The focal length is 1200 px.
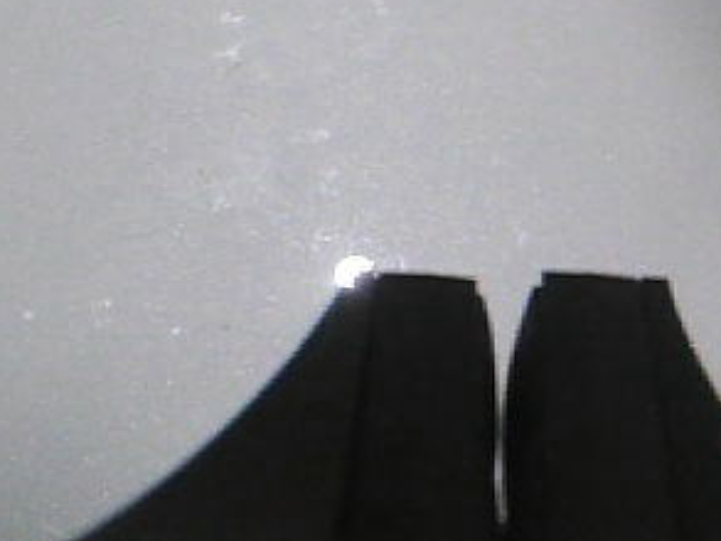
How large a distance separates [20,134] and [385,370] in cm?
31.0

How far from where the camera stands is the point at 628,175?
37.2 centimetres

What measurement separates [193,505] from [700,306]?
285 millimetres

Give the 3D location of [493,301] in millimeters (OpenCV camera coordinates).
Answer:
(38, 9, 351)

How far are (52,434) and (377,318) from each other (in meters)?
0.244

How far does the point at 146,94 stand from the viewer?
0.395 meters

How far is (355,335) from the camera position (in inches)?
4.19

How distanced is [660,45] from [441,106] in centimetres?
8.1

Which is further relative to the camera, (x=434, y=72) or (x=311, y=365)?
(x=434, y=72)

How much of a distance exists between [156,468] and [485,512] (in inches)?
9.97

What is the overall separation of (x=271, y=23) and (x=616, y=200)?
133 millimetres

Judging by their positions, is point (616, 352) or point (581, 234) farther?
point (581, 234)

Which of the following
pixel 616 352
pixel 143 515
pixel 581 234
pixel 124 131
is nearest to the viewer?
pixel 143 515

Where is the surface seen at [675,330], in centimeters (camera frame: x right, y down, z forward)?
(2.8, 0.5, 10.6)

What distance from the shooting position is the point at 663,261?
1.165ft

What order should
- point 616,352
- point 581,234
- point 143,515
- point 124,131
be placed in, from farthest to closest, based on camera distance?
point 124,131, point 581,234, point 616,352, point 143,515

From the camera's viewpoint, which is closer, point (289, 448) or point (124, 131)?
point (289, 448)

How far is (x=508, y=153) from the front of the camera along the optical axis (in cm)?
37.8

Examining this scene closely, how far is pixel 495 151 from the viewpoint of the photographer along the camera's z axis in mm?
379

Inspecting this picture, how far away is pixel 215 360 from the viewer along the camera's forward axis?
0.346m

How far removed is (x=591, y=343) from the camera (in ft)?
0.343

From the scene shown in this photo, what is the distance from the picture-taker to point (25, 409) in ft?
1.118

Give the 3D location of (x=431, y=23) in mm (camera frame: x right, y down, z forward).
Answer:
(24, -84, 408)
